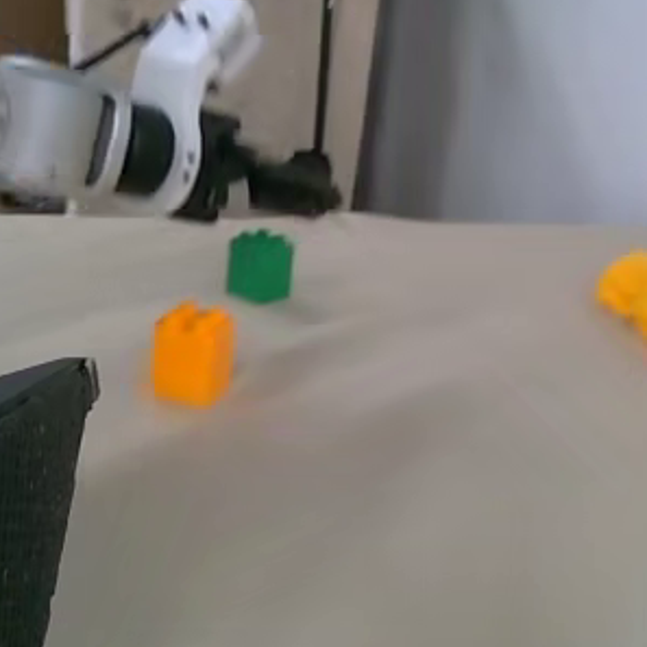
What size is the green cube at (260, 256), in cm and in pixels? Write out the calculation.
Real size ≈ 4.4 cm
Edges: (257, 301), (262, 231)
Size in the image = sqrt((262 - 257)^2 + (301 - 231)^2) = 70 px
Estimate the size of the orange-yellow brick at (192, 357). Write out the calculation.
Real size ≈ 4.7 cm
Edges: (186, 405), (199, 307)
Size in the image = sqrt((199 - 186)^2 + (405 - 307)^2) = 99 px
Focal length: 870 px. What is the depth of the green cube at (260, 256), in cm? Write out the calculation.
Distance from the camera = focal length * real size / size in the image = 870 * 4.4 / 70 = 54.7 cm
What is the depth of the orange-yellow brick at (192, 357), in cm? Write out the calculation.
Distance from the camera = focal length * real size / size in the image = 870 * 4.7 / 99 = 41.3 cm
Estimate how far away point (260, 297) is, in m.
0.550
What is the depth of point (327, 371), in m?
0.463
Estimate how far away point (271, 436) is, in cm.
39.1
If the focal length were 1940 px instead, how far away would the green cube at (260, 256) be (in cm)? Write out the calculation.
Distance from the camera = focal length * real size / size in the image = 1940 * 4.4 / 70 = 121.9 cm
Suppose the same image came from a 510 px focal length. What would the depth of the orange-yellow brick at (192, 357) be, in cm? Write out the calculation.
Distance from the camera = focal length * real size / size in the image = 510 * 4.7 / 99 = 24.2 cm
